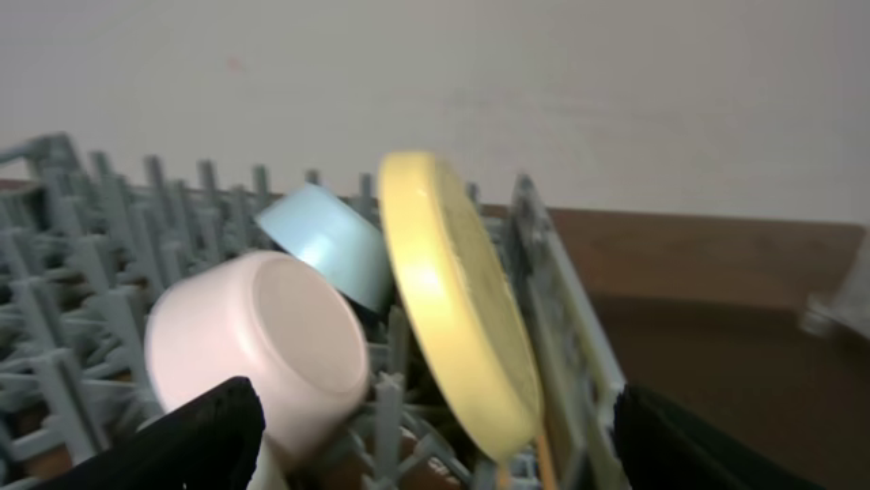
How far must the jaws travel forward to reach the level of the yellow plate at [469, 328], in cm? No need to be exact. Digits only.
8

Horizontally speaking, is the yellow plate right of the tool tip?
Yes

